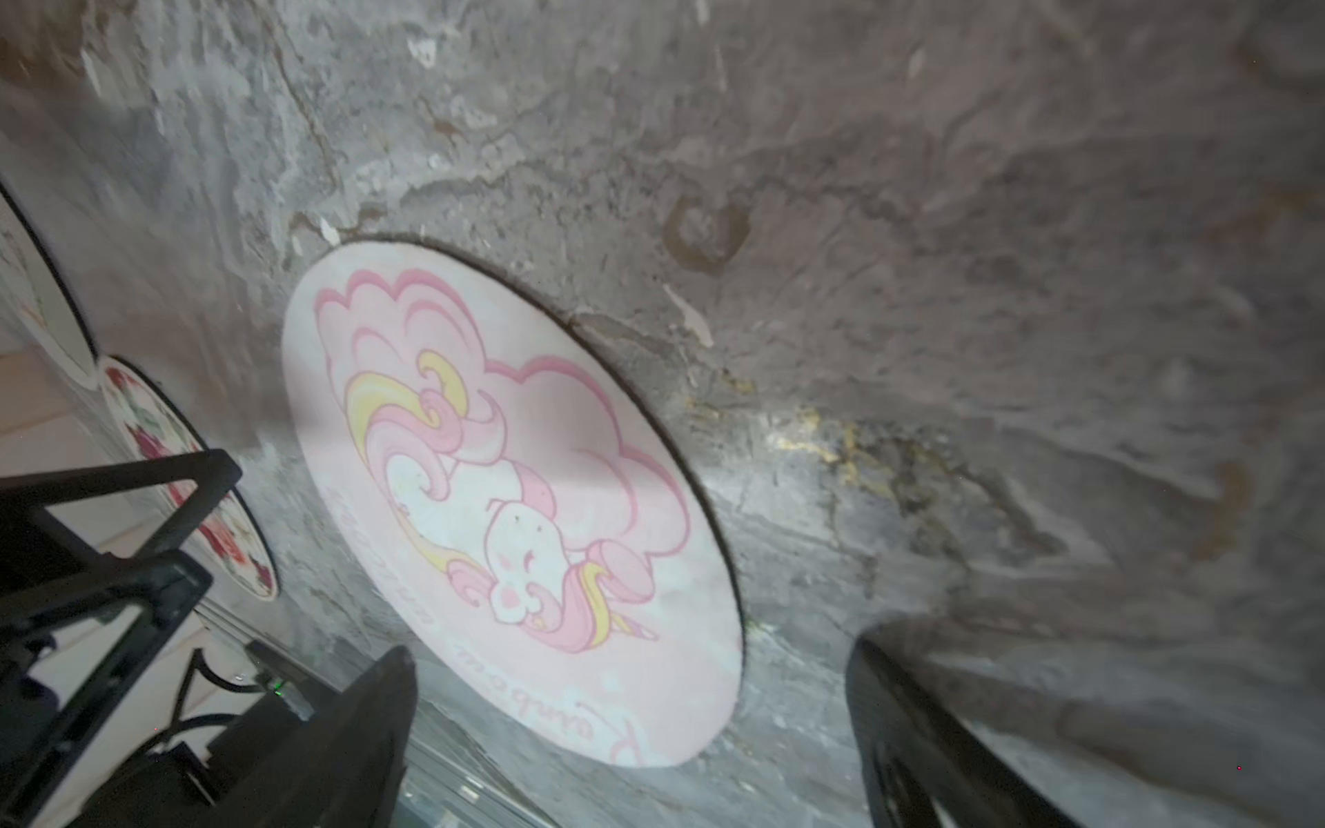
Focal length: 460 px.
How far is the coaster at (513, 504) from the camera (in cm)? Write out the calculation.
Real span ~ 17.2 cm
Opposite edges: (311, 269), (712, 737)
Apparent span = sqrt((712 - 311)**2 + (737 - 269)**2) = 616 px
Depth = focal length * real span / apparent span = 460 * 17.2 / 616 = 12.8 cm
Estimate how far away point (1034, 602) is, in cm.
7.3
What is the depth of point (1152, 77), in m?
0.046
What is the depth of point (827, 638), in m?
0.097
